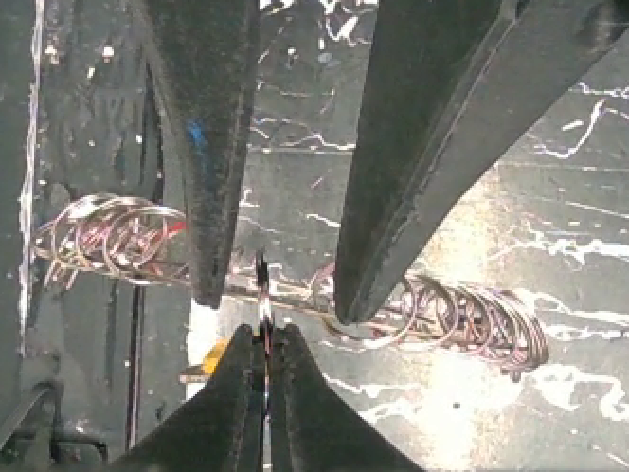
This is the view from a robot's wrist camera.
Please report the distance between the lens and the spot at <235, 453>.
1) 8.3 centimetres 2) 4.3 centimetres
1
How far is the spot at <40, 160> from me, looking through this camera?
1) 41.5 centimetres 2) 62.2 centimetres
1
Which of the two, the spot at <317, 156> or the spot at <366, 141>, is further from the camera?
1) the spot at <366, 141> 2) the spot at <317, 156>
2
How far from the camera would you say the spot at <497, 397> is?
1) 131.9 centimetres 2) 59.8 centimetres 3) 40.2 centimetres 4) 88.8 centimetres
3
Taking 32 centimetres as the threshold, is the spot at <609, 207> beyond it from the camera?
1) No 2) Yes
2
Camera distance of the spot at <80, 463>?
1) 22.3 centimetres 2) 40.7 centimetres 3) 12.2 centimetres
2
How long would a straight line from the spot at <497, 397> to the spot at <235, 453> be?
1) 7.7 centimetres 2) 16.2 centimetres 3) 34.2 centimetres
3
